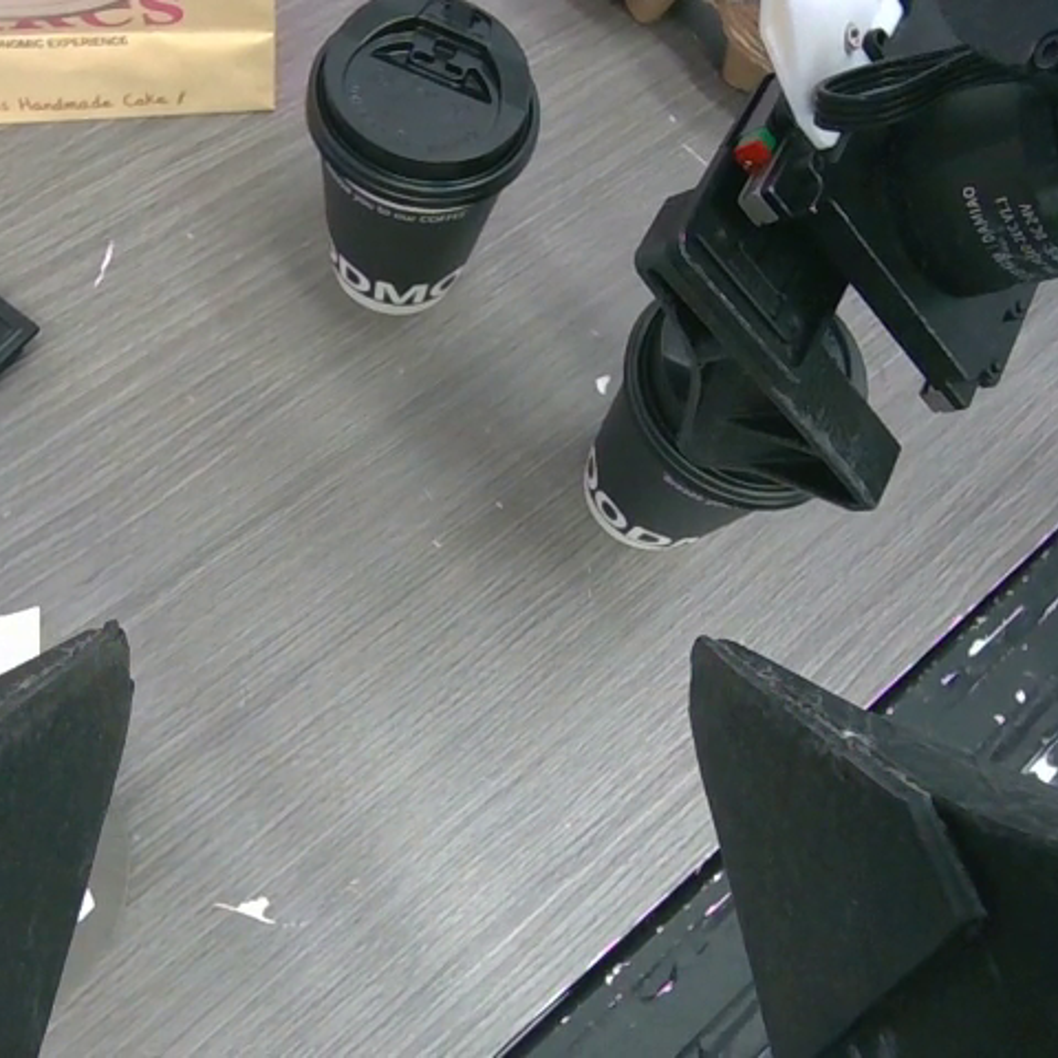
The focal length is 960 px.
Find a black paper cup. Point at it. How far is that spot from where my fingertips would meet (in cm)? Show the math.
Where the fingertips would meet: at (406, 649), depth ≈ 14.9 cm
Black paper cup: at (419, 87), depth ≈ 35.4 cm
Ahead = object depth − fingertip depth = 35.4 − 14.9 = 20.5 cm
Right of the fingertips ≈ 0.1 cm
Down from the fingertips ≈ -18.5 cm
Straight-line distance = √(ahead² + right² + down²) = √(20.5² + 0.1² + (-18.5)²) = 27.6 cm
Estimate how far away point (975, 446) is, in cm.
47.7
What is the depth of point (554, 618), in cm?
41.9
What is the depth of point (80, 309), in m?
0.434
